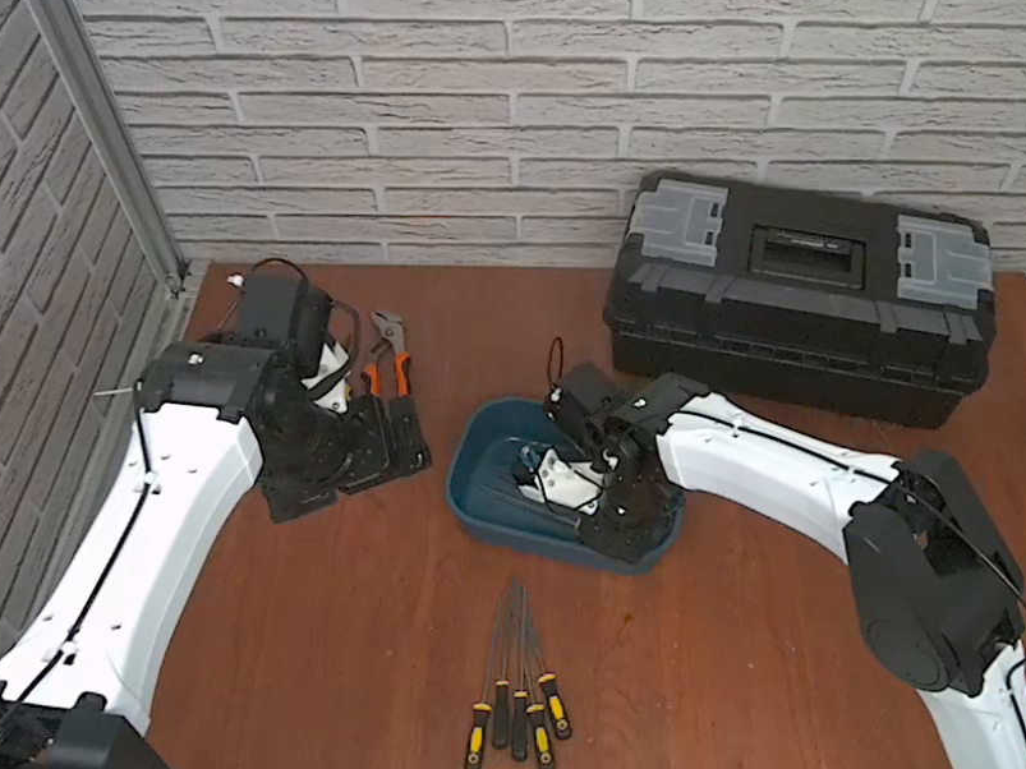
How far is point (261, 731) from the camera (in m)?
0.86
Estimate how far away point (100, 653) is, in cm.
43.3
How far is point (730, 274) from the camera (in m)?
0.99
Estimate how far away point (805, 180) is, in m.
1.16
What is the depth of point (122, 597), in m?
0.45
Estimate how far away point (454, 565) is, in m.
0.96
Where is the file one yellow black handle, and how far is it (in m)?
(475, 741), 0.841 m
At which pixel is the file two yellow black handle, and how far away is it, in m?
(500, 691), 0.872 m
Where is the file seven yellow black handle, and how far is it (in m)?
(611, 537), 0.860 m
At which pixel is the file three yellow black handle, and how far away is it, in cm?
(519, 704), 86.7 cm
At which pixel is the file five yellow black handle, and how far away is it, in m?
(557, 715), 0.856 m
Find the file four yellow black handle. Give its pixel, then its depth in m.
(544, 747), 0.837 m
